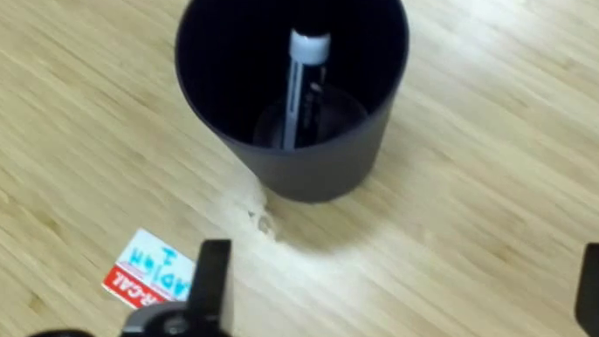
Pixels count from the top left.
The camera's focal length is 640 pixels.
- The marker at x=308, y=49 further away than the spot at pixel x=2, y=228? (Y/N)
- N
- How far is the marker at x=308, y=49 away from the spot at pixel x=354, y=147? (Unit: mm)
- Looks like 46 mm.
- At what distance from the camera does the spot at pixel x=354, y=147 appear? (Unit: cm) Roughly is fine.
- Close to 26 cm.
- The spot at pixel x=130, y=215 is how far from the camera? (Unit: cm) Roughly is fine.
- 35 cm from the camera.
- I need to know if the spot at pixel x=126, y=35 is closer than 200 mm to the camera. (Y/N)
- N
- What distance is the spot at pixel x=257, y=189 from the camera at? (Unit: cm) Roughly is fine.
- It's roughly 35 cm from the lens.
